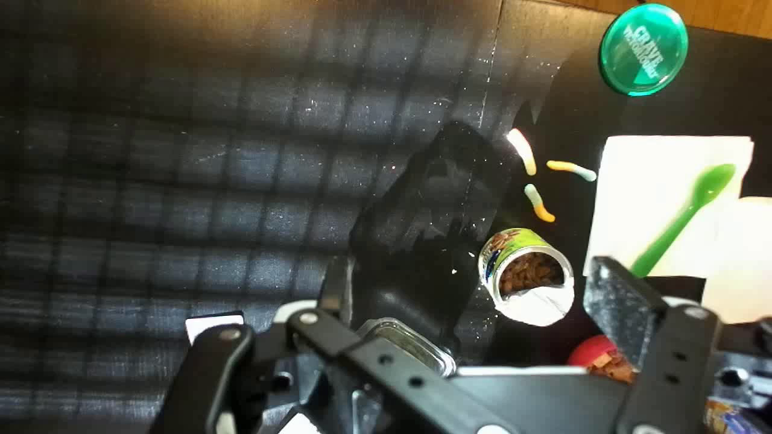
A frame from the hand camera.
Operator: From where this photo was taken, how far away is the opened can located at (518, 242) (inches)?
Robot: approx. 18.1 in
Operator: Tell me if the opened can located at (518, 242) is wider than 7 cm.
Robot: yes
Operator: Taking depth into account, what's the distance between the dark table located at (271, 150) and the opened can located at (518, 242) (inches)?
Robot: approx. 10.8 in
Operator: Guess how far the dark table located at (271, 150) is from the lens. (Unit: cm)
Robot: approx. 46.5 cm
